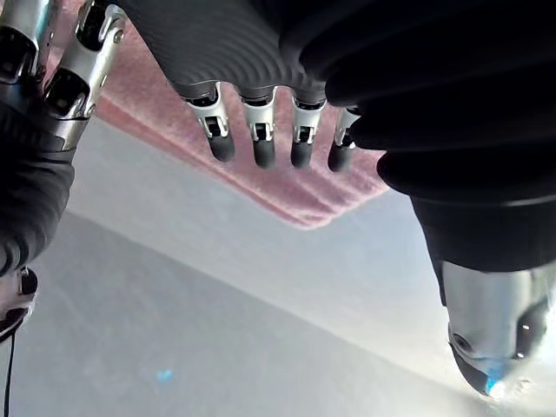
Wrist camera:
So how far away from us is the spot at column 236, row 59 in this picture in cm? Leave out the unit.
8.4
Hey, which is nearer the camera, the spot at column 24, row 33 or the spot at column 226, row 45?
spot at column 226, row 45
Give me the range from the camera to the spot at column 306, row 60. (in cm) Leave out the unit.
7.2
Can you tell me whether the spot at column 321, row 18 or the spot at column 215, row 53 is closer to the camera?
spot at column 321, row 18
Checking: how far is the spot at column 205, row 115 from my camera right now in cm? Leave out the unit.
15.4
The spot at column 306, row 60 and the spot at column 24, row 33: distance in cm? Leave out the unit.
11.7
